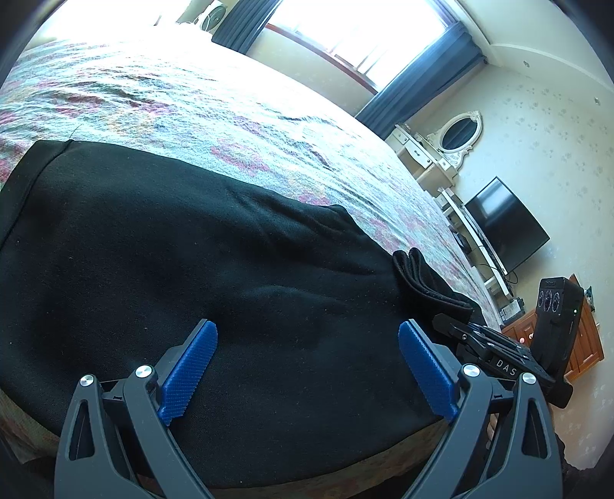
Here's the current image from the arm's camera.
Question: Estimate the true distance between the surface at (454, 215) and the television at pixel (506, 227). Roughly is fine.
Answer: 59 cm

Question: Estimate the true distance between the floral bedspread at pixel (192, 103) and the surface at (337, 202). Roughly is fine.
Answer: 28 cm

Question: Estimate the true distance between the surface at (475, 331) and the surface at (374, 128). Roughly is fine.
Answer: 334 cm

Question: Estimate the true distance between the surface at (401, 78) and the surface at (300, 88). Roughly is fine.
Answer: 233 cm

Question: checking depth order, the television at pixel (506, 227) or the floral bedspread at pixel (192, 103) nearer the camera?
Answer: the floral bedspread

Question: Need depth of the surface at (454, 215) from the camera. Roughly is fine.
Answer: 199 cm

